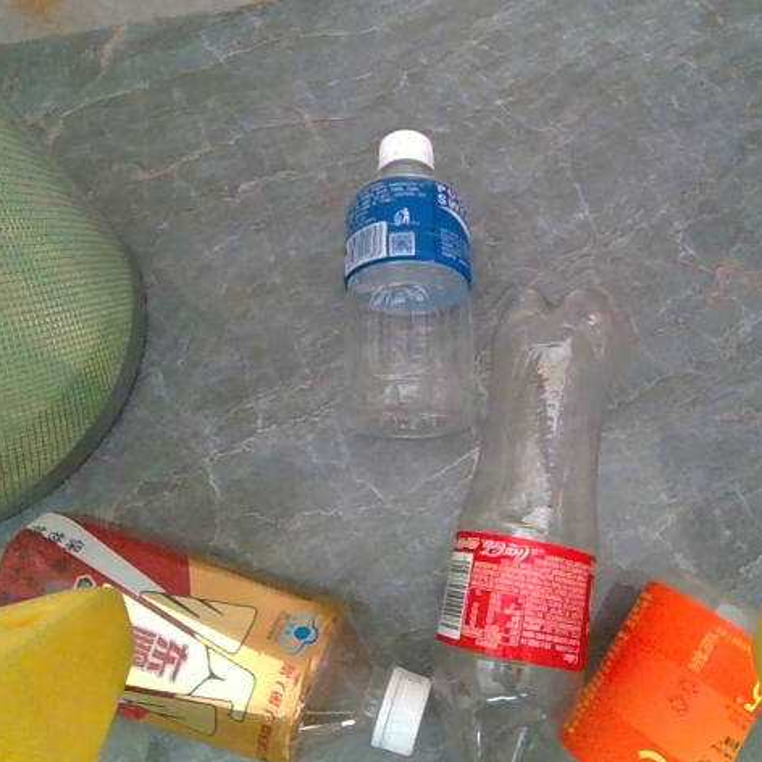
If a robot sorting these two by position mixed up its rule and ordered them right-to-left instead of left-to-right, which comes first, the orange bottle located at (661, 695) or the blue-label bottle located at (407, 307)?
Answer:
the orange bottle
If a tool sweeps the orange bottle located at (661, 695) leftward in the camera image, does the orange bottle located at (661, 695) get closer to the blue-label bottle located at (407, 307)?
Answer:
yes
If objects in the photo were listed from top to bottom, which of the red-label bottle located at (523, 533) or the orange bottle located at (661, 695) would come earlier?
Answer:
the red-label bottle
